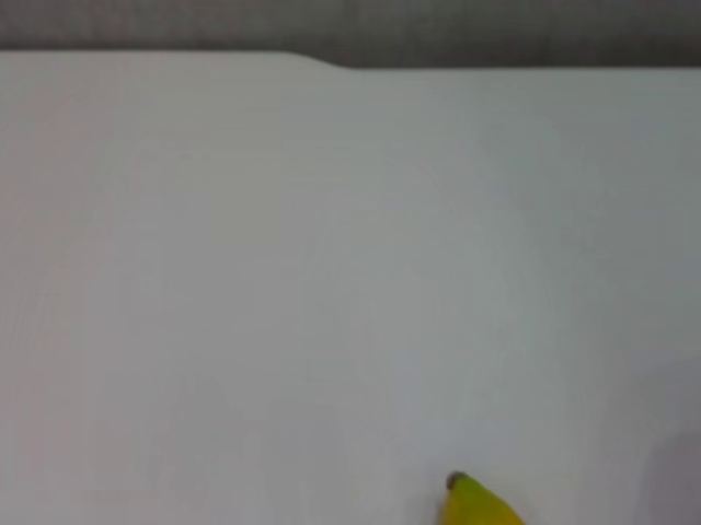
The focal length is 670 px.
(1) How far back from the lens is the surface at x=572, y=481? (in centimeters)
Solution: Approximately 28.7 cm.
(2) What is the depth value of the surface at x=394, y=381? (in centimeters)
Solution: Approximately 31.4 cm.
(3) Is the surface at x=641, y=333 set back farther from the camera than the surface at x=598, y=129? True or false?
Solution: False.
